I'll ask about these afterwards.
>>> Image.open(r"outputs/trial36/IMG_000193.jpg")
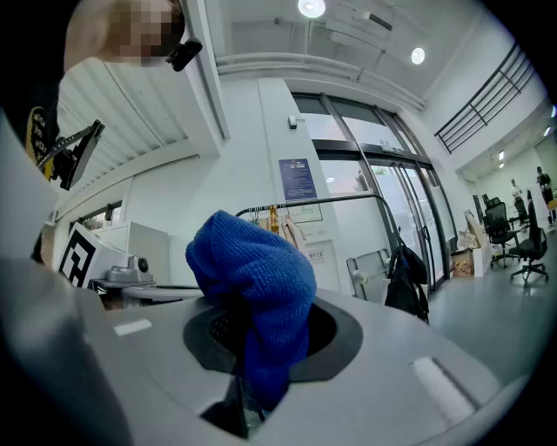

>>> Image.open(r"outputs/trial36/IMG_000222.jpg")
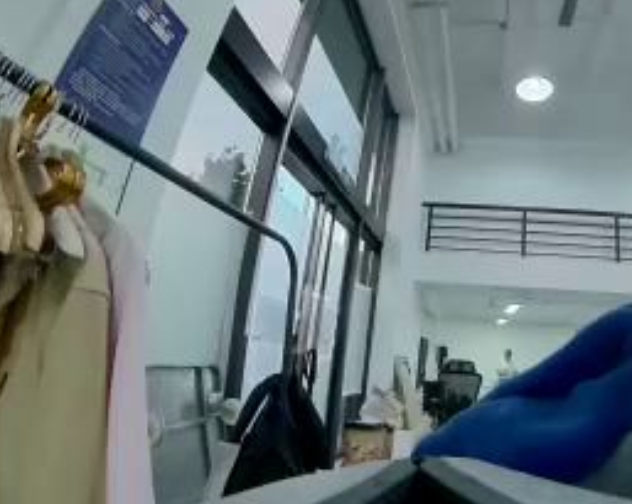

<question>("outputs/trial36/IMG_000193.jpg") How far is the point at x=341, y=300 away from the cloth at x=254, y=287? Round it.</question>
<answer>6 centimetres</answer>
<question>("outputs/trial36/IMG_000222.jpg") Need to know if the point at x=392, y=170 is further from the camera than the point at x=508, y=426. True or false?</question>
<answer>True</answer>
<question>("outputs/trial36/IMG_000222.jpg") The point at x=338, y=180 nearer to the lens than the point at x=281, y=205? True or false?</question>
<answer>False</answer>
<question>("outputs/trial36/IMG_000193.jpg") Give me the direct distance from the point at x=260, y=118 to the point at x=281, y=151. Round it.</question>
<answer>65 centimetres</answer>
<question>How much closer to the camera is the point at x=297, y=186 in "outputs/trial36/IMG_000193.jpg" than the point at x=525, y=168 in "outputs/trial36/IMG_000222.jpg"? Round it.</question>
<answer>395 centimetres</answer>
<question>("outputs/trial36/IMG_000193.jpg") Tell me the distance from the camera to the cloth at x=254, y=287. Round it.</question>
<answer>7 centimetres</answer>
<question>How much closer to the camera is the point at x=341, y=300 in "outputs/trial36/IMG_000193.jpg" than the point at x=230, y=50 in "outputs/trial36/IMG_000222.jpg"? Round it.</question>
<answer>170 centimetres</answer>
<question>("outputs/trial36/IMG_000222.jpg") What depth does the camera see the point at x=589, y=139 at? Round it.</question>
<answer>482 centimetres</answer>
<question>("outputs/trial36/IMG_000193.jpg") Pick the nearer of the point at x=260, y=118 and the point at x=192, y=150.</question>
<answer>The point at x=192, y=150</answer>
